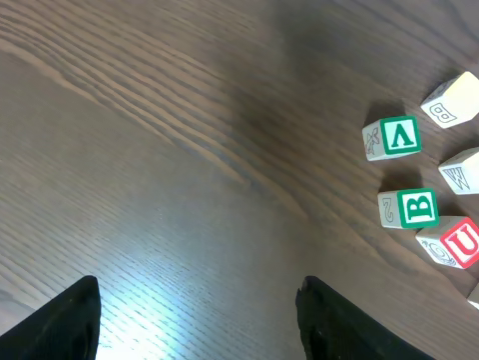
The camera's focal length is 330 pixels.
What's the approach-axis offset to the red-faced cube seen at (454,241) from the fingertips?
13 cm

how far left or right do the fingers have to go to be in line with the red-faced cube seen at (454,241)
Right: 20 cm

